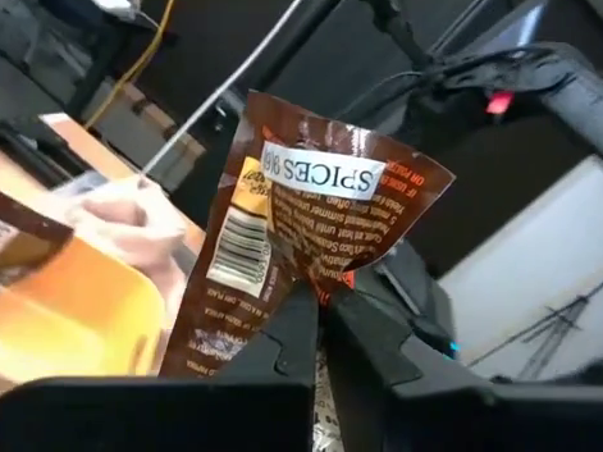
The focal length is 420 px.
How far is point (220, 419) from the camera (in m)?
0.04
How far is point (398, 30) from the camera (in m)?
0.92
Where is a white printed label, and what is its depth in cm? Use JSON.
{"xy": [318, 172], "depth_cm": 9.9}
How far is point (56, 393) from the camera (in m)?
0.04
